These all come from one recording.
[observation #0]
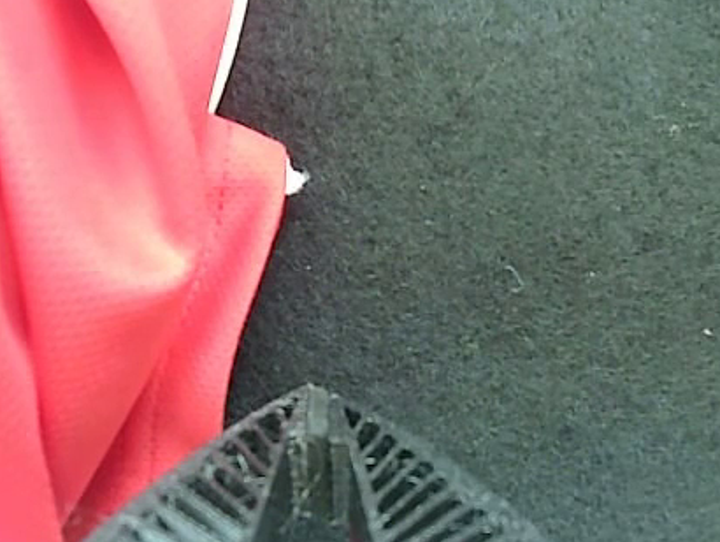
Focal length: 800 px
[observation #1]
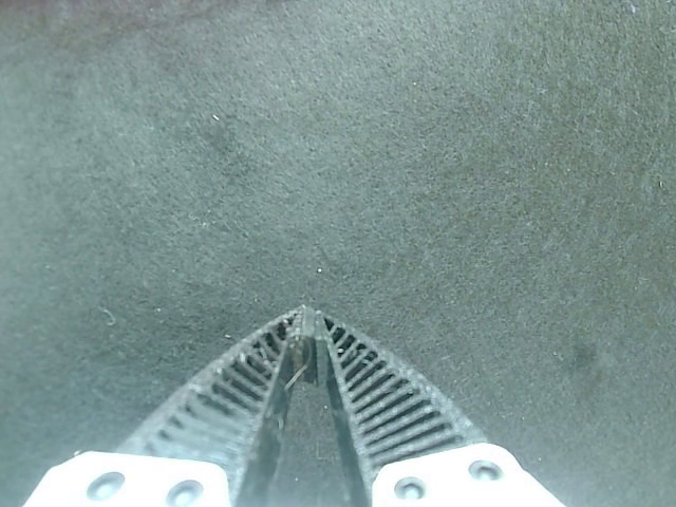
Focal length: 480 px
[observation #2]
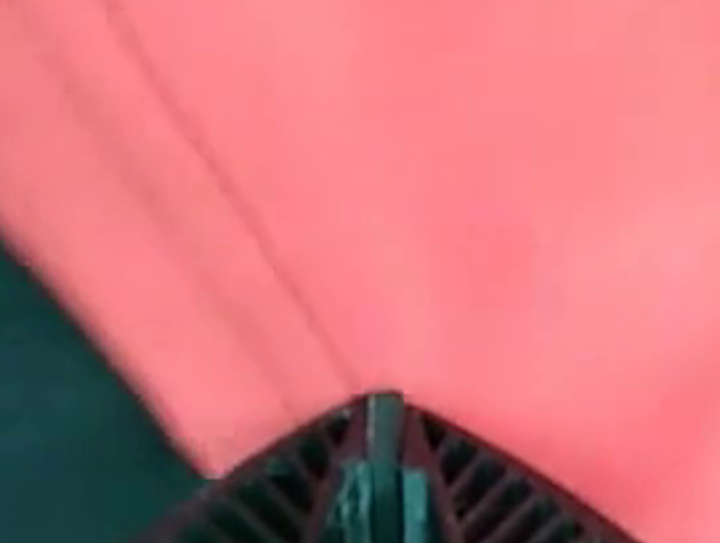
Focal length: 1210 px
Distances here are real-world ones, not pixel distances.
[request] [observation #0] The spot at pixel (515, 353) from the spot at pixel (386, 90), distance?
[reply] 5.8 centimeters
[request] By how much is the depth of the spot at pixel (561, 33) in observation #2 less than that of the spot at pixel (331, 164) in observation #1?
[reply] 5.4 centimeters
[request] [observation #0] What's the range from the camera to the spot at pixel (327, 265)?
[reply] 15.8 centimeters
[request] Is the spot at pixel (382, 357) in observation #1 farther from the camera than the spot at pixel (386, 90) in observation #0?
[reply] no
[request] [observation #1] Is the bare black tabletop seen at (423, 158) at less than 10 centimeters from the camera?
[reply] no
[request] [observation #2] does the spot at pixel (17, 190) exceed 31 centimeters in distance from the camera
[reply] no
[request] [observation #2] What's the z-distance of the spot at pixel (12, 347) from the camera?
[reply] 13.5 centimeters
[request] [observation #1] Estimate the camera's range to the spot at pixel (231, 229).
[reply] 15.6 centimeters
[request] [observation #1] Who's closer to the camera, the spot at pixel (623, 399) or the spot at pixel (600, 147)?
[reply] the spot at pixel (623, 399)
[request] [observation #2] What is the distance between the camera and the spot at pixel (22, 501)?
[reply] 14.6 centimeters
